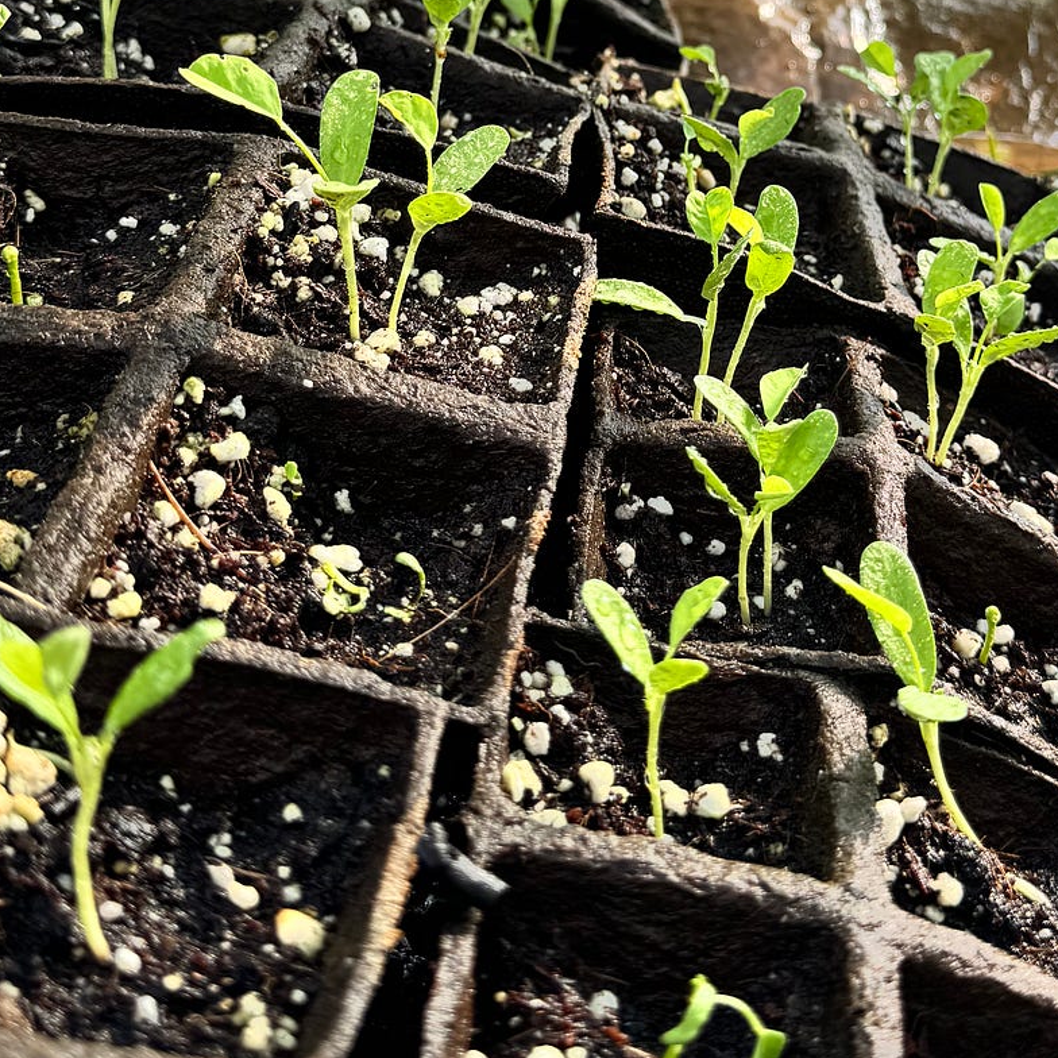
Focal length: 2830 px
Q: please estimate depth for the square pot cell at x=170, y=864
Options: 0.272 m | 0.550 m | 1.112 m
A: 0.272 m
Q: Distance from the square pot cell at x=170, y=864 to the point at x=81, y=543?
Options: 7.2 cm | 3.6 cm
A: 3.6 cm
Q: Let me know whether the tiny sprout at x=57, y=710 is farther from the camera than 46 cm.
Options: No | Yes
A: No
